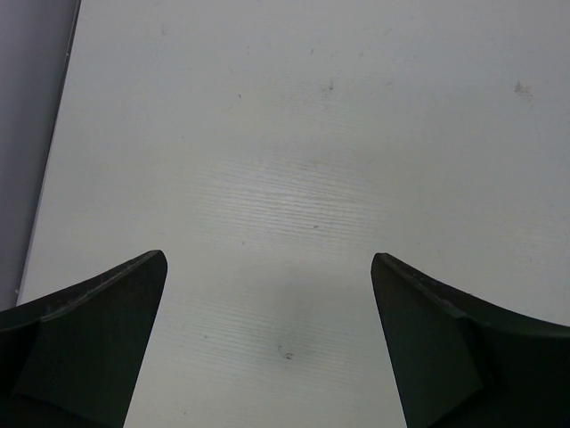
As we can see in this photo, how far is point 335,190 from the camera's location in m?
0.350

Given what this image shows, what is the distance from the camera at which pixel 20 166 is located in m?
0.380

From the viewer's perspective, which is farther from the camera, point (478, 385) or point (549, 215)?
point (549, 215)

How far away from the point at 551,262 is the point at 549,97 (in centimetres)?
16.5

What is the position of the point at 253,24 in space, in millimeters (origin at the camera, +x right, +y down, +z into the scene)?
(-30, -208, 367)

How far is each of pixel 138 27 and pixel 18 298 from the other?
1.052 ft

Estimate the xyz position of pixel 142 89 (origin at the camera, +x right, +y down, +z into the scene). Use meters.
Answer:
(-0.149, -0.139, 0.368)

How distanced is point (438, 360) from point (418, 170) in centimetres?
29.0

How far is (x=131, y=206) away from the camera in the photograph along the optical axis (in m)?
0.359

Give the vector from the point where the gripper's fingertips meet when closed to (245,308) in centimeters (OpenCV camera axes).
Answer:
(-3.0, 7.1, 19.6)

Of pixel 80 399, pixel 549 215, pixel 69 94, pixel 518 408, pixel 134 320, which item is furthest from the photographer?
pixel 69 94

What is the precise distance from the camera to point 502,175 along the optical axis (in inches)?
13.47

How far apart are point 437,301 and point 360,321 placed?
0.864ft

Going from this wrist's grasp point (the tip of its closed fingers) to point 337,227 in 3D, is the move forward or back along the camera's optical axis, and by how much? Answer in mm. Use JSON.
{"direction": "forward", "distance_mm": 197}

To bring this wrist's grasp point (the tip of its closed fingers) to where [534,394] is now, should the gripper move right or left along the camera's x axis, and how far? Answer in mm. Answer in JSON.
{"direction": "right", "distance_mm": 48}

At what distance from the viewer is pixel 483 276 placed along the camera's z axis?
33.6cm

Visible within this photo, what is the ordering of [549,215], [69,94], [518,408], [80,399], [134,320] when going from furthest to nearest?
1. [69,94]
2. [549,215]
3. [134,320]
4. [80,399]
5. [518,408]

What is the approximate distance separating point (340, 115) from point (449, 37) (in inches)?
5.47

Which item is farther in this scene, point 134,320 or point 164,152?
point 164,152

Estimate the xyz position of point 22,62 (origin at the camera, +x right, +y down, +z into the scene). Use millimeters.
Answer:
(-281, -171, 374)

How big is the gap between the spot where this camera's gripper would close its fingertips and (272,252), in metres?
0.200

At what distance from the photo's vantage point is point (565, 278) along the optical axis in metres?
0.332

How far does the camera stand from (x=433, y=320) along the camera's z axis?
90mm

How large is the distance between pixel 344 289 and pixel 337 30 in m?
0.267

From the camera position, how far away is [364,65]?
1.173 feet

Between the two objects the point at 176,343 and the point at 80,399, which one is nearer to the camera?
the point at 80,399

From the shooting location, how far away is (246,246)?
1.148 feet
